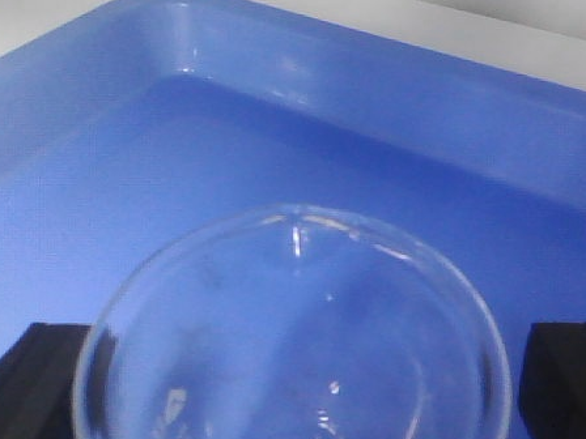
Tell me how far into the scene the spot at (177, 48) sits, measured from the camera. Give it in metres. It's 0.282 metres away.
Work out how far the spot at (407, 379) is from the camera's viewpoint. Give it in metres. That's 0.137 metres.
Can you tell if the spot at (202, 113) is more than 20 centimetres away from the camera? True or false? true
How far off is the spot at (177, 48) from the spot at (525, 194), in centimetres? Best guess: 15.7 centimetres.
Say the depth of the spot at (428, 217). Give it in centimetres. Somewhere near 22.9 centimetres.
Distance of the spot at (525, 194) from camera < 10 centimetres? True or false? false
